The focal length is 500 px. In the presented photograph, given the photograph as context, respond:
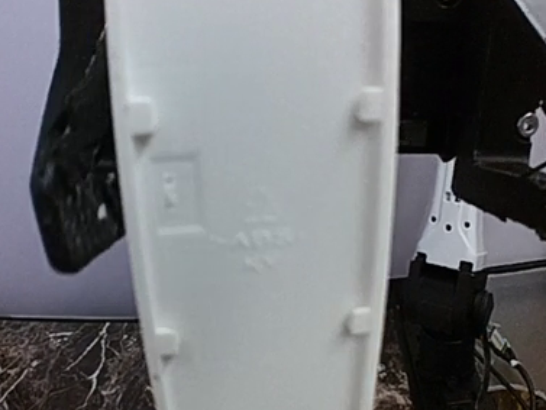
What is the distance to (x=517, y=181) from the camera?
10.4cm

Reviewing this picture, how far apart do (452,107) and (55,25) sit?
0.640m

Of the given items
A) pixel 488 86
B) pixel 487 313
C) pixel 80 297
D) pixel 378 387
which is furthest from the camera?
pixel 80 297

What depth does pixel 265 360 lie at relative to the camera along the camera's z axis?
5.9 cm

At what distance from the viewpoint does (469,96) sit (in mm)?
125

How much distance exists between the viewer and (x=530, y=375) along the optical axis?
0.487 metres

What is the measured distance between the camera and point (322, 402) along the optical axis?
0.063 metres

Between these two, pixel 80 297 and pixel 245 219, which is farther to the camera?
pixel 80 297

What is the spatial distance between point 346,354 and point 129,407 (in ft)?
1.774

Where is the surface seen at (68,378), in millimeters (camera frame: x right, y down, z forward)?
(-262, 226, 579)

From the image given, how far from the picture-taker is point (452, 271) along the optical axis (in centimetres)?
44.7

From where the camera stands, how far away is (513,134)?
12.1 cm

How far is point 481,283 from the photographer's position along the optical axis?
444mm

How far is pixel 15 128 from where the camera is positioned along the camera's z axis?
68.4cm

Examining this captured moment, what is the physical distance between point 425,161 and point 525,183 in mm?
590

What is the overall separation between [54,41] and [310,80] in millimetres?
694

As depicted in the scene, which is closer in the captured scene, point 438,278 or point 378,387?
point 438,278

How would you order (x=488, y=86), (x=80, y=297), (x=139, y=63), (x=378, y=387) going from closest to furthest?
(x=139, y=63)
(x=488, y=86)
(x=378, y=387)
(x=80, y=297)

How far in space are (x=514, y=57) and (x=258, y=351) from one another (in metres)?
0.083

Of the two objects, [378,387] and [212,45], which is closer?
[212,45]

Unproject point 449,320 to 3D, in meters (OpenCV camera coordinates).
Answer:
(0.168, 0.111, 0.446)

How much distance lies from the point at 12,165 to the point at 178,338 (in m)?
0.767

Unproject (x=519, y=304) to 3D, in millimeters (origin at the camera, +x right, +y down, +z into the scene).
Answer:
(337, 138, 616)
